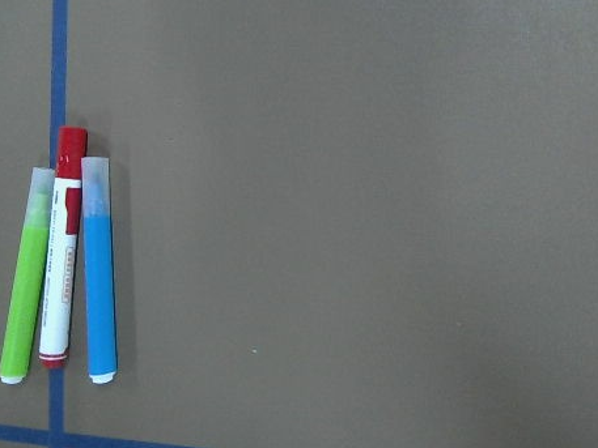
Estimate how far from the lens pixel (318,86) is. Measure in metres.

The camera is 0.335 metres from pixel (318,86).

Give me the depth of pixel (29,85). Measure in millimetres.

380 millimetres or so.

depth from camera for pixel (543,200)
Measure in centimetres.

Approximately 31.0 centimetres.

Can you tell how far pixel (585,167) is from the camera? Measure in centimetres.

30.4 centimetres.

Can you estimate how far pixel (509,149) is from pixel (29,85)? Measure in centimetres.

The distance is about 29.0 centimetres.

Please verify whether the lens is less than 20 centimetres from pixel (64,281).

No

